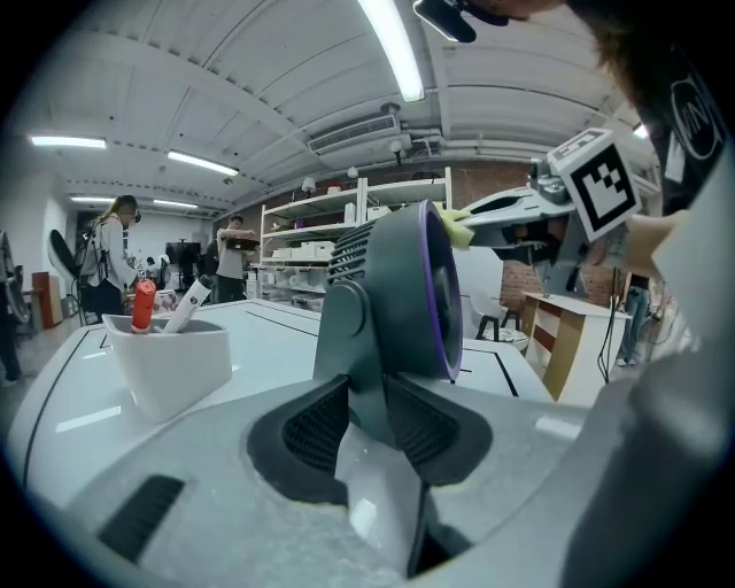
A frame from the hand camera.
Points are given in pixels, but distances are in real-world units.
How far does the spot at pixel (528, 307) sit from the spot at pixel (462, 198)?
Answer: around 169.5 cm
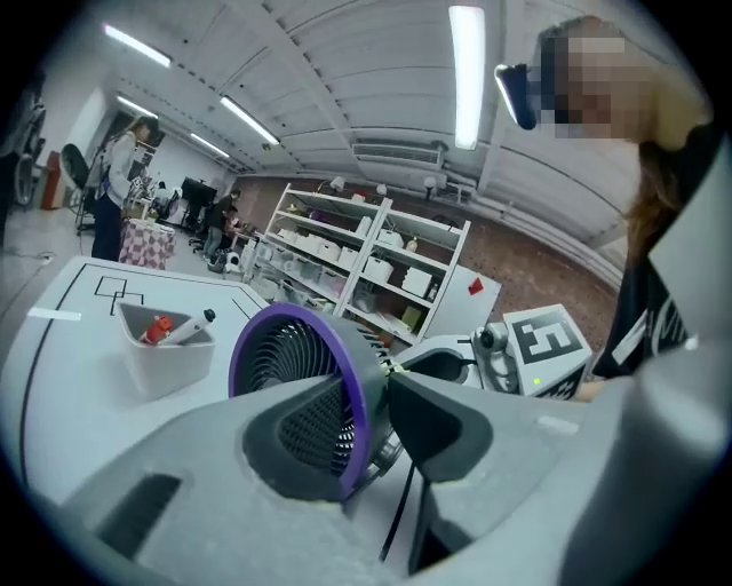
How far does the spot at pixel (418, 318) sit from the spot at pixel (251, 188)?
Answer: around 581.2 cm
